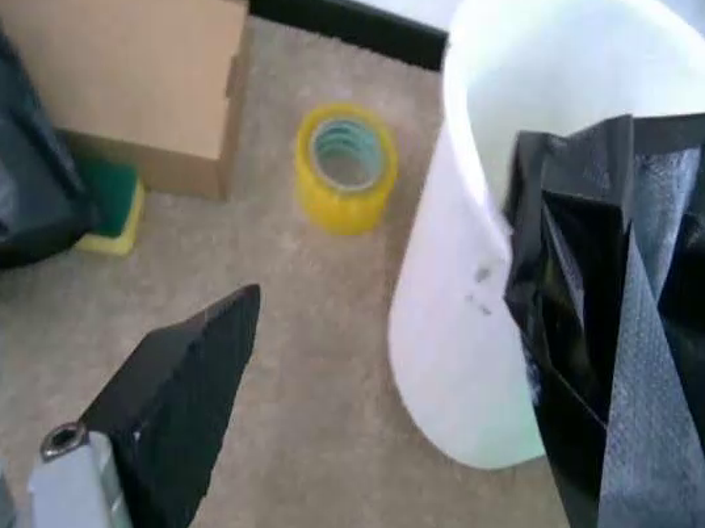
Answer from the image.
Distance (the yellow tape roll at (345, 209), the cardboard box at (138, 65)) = 249 millimetres
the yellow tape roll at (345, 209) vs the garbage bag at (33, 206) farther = the yellow tape roll
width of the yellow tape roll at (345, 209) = 118 millimetres
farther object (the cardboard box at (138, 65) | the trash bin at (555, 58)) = the cardboard box
